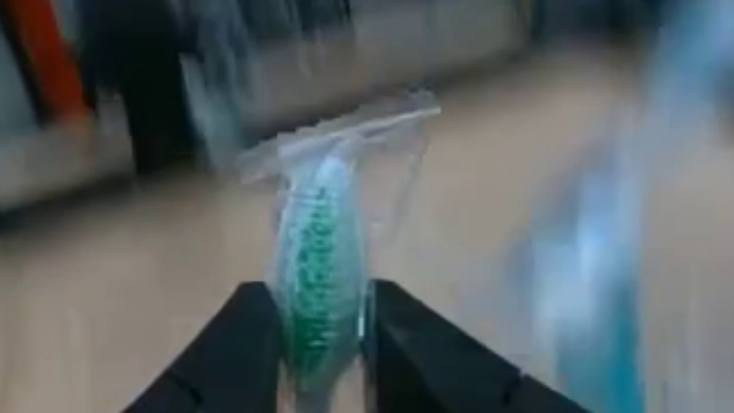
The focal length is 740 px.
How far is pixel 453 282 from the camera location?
0.434 m

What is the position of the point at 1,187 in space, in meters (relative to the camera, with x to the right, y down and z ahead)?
(-0.334, -0.017, 0.627)

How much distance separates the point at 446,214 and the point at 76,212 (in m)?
0.281

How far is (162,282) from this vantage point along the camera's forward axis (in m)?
0.474

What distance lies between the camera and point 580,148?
0.543m

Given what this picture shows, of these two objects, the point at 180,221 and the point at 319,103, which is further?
the point at 319,103

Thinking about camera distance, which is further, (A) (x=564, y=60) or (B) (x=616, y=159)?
(A) (x=564, y=60)

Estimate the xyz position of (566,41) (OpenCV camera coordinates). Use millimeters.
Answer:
(167, -142, 660)

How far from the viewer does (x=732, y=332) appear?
374 mm

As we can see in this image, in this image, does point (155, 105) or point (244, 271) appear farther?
point (155, 105)

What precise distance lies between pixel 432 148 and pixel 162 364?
0.896ft

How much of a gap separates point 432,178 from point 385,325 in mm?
453

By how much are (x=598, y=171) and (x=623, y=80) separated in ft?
0.471

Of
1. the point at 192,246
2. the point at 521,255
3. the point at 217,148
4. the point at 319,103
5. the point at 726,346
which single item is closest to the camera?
the point at 726,346

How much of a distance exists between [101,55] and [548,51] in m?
0.375

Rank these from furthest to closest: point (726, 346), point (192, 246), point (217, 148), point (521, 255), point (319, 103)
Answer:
point (319, 103) → point (217, 148) → point (192, 246) → point (521, 255) → point (726, 346)

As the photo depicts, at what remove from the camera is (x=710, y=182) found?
48.5cm

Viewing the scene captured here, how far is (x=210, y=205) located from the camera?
0.553m

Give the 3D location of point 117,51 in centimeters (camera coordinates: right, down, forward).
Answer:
(-18.3, -11.4, 51.3)

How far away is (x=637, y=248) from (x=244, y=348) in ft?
1.290

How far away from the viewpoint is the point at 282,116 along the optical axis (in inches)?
24.18

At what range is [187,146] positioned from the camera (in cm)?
57.2

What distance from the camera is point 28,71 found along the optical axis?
241.9 cm
